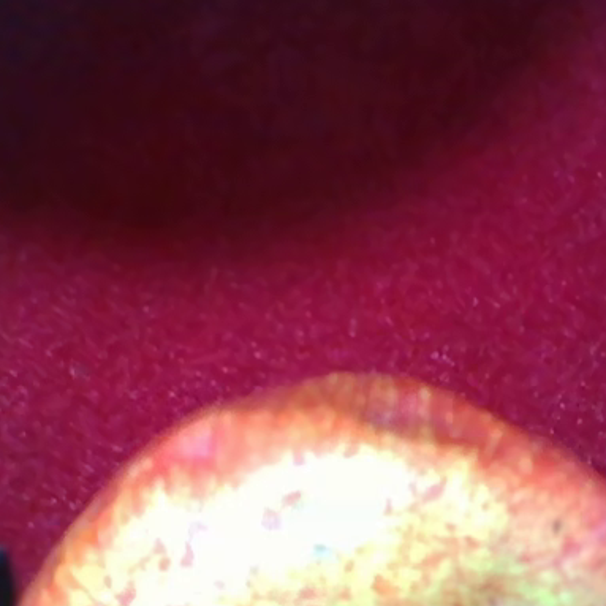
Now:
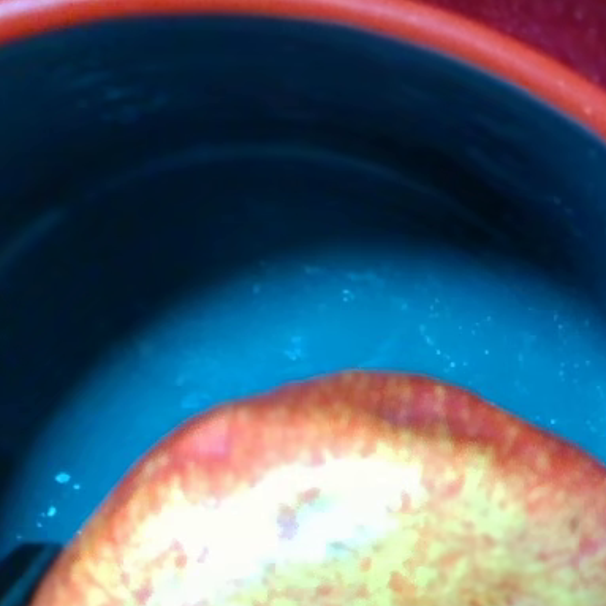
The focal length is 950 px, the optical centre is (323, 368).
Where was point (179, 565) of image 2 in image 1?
moved
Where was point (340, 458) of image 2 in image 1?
moved
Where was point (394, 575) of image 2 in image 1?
moved
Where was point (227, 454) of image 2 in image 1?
moved
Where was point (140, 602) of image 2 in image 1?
moved
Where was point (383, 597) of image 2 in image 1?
moved
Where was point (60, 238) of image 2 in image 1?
out of view
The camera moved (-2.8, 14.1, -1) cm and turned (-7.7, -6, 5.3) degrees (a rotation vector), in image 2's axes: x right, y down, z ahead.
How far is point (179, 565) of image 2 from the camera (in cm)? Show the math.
In image 1: it moved, so can't triangulate
Estimated depth ≈ 7.8 cm
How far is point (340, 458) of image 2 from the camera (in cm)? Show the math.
In image 1: it moved, so can't triangulate
Estimated depth ≈ 8.0 cm
